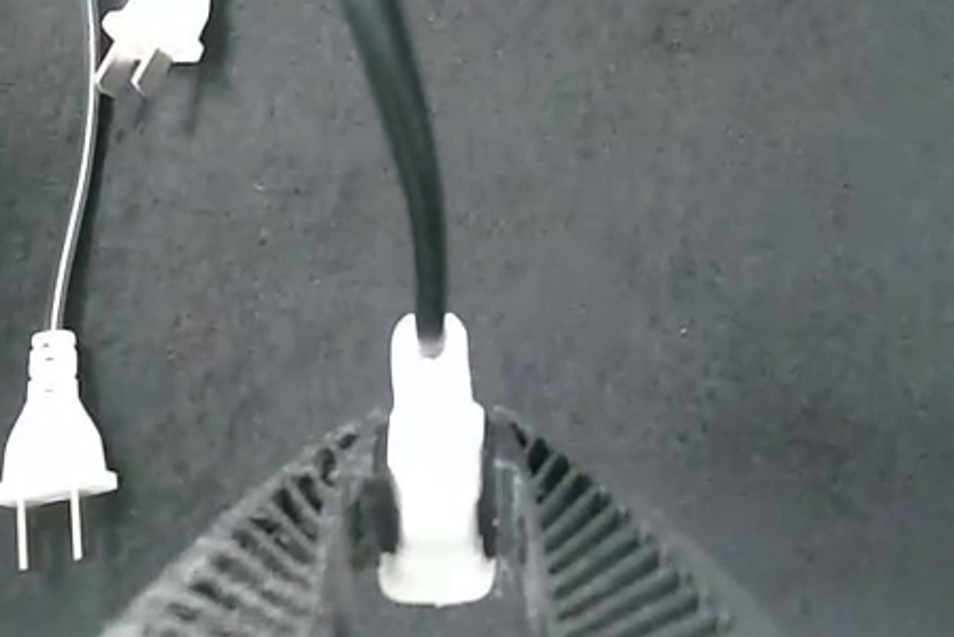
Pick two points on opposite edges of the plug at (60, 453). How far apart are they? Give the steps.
True size ≈ 2.2 cm
Opposite edges: (8, 439), (107, 466)
Size in pixels = √((107 − 8)² + (466 − 439)²) = 103 px
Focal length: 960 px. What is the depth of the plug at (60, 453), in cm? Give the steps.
Depth = focal length × true size / size in pixels = 960 × 2.2 / 103 = 20.5 cm
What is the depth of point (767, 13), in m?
0.230
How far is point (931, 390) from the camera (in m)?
0.205
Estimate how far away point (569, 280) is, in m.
0.219
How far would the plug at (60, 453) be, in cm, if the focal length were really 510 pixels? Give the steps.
Depth = focal length × true size / size in pixels = 510 × 2.2 / 103 = 10.9 cm
